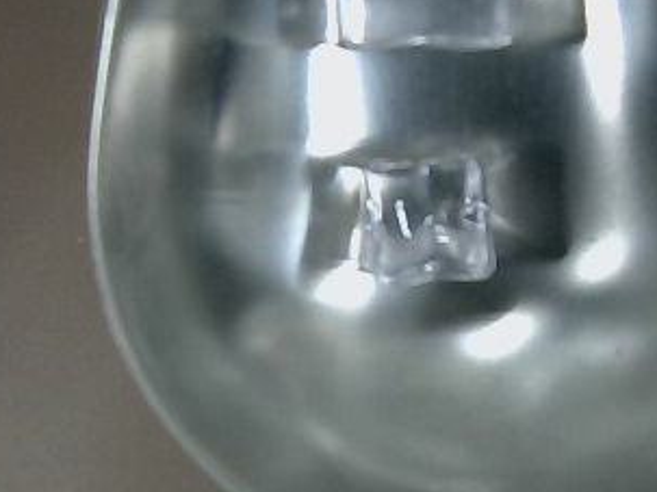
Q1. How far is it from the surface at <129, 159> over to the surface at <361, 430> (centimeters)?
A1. My estimate is 4.8 centimeters.

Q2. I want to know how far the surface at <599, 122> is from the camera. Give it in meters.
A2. Estimated at 0.139 meters.

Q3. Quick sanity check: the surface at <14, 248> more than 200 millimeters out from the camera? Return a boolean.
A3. True

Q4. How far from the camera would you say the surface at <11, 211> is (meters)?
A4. The camera is 0.334 meters from the surface at <11, 211>.

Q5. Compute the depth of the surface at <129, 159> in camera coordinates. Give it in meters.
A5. Its depth is about 0.139 meters.

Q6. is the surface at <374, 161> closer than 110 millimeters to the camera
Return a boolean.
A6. False

